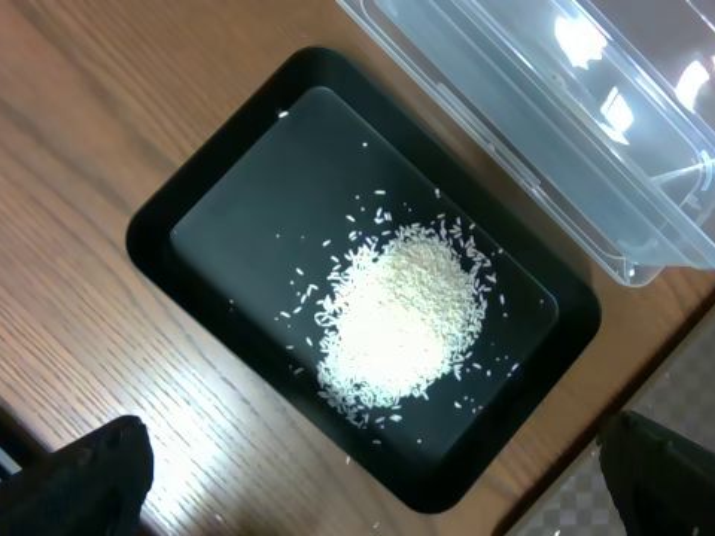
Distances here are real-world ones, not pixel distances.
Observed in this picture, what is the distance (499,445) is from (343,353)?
12.7 cm

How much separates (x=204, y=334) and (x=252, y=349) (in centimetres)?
3.5

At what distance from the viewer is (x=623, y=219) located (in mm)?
309

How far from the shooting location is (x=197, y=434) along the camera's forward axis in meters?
0.335

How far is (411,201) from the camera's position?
352 mm

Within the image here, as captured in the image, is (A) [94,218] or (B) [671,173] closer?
(A) [94,218]

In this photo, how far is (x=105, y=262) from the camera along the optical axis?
0.337 meters

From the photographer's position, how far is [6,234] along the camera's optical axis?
0.333 m

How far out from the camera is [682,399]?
35.9 centimetres

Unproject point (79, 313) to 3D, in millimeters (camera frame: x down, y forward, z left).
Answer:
(31, 334, 189)

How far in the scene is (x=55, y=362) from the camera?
1.086 feet

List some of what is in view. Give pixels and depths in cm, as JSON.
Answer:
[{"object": "black tray", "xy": [236, 224], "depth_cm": 34.3}]

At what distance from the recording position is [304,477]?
0.339 m

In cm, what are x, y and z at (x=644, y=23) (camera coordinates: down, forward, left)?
(-17.5, 33.6, -20.5)

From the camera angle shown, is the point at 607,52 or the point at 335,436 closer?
the point at 335,436

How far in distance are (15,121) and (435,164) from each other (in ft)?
0.964

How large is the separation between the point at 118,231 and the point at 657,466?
0.343m

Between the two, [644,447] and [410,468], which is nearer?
[644,447]
